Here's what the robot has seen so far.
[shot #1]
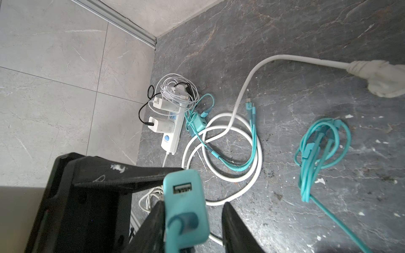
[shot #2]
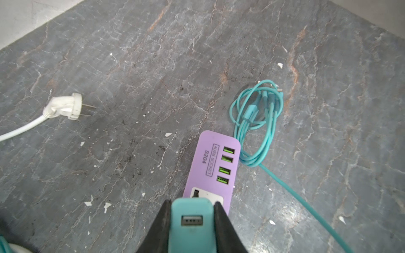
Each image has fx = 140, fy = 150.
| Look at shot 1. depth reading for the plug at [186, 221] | 8.4 centimeters |
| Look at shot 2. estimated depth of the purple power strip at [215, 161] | 15.8 centimeters |
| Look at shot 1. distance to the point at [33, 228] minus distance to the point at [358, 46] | -9.2 centimeters |
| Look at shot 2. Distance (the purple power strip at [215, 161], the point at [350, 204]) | 16.7 centimeters |
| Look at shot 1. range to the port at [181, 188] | 9.3 centimeters |
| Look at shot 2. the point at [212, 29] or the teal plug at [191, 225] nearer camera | The teal plug at [191, 225] |
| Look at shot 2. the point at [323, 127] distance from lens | 19.7 centimeters |
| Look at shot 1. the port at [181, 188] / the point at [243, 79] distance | 27.5 centimeters |
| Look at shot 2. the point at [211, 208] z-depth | 8.0 centimeters |
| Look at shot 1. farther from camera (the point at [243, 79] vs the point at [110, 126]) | The point at [110, 126] |
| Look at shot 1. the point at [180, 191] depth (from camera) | 9.2 centimeters |
